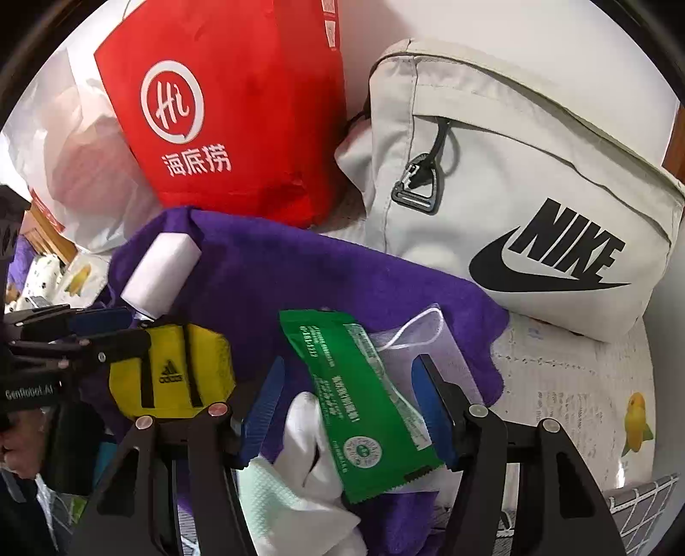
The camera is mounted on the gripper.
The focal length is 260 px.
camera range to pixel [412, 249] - 17.9 cm
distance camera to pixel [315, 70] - 14.8 cm
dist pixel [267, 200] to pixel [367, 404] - 18.4 cm
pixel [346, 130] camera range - 21.9 cm
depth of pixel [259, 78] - 12.4 cm
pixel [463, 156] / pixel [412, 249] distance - 7.3 cm
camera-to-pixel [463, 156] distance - 13.5 cm
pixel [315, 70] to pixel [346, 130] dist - 7.6 cm
